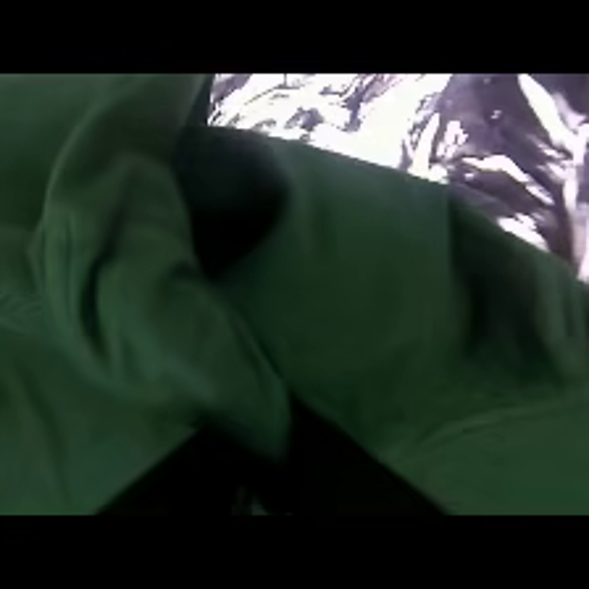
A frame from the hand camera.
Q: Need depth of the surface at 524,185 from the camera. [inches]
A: approx. 9.4 in
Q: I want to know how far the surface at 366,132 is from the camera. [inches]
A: approx. 9.9 in
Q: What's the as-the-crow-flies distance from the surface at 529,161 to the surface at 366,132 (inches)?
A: approx. 2.6 in
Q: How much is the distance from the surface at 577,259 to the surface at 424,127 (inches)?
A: approx. 3.2 in
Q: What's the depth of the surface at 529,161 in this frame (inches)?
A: approx. 9.4 in
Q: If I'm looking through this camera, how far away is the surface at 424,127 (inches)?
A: approx. 9.6 in
